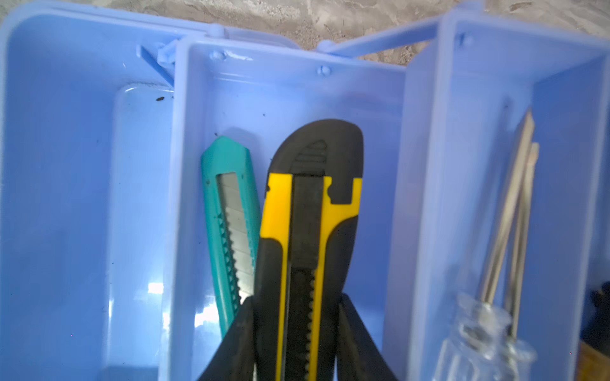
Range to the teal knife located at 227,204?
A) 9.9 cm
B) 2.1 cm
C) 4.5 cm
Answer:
A)
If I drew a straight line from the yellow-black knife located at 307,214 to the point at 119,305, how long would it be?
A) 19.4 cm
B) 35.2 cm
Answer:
A)
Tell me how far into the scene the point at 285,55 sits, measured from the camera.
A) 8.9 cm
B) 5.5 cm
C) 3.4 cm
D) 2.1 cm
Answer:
A)
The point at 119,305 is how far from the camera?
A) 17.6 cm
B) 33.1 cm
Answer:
A)
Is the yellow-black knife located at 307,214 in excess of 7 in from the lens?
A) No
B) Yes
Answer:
A)
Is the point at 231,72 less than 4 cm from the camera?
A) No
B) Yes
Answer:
A)
